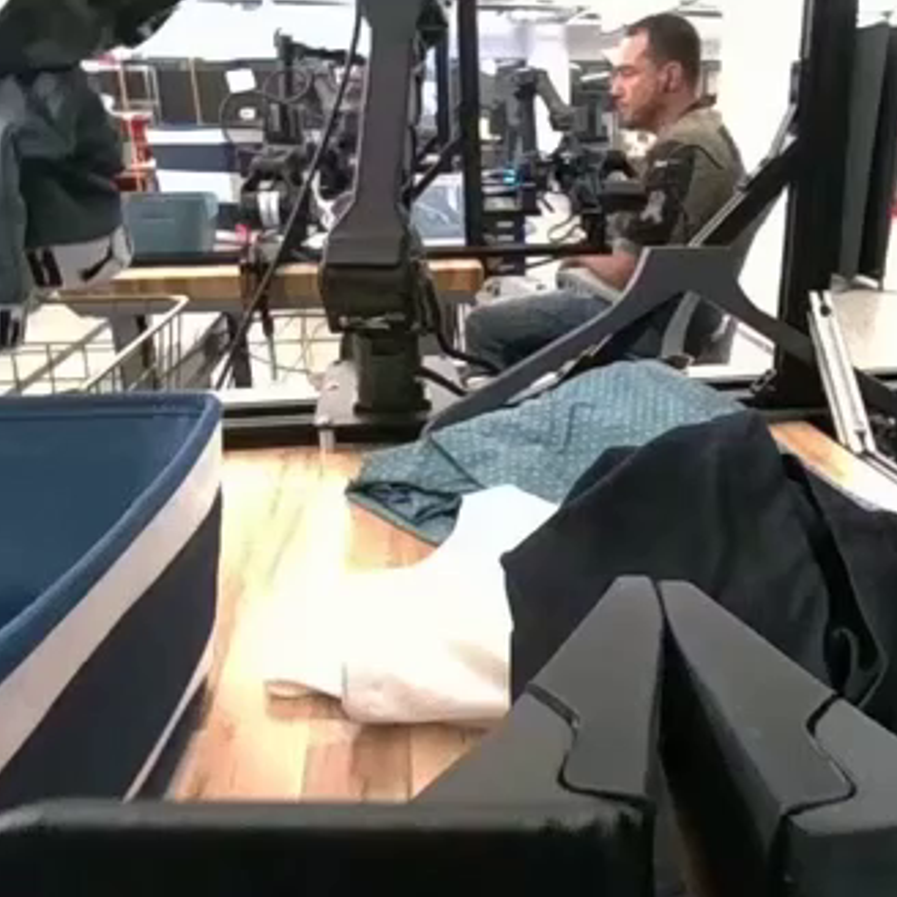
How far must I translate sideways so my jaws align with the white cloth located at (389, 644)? Looks like 11.0 cm left.
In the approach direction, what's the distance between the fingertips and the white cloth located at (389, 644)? About 31.8 cm along the axis.
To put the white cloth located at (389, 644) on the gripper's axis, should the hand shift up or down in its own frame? Move down.
